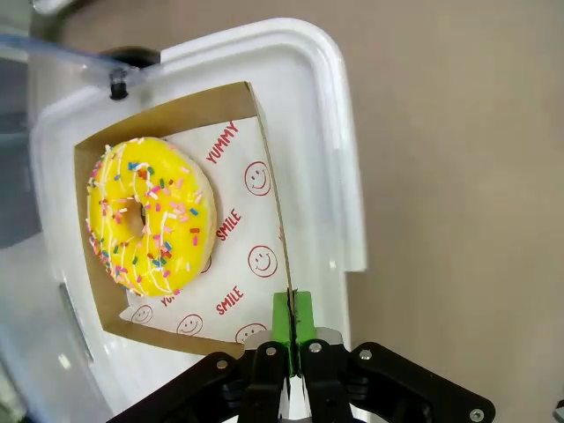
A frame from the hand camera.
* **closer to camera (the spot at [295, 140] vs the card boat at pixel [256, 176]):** The card boat at pixel [256, 176].
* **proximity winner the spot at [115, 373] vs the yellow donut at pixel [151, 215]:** The yellow donut at pixel [151, 215].
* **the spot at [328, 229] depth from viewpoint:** 22 centimeters.
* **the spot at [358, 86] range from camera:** 21 centimeters.
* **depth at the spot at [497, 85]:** 19 centimeters.
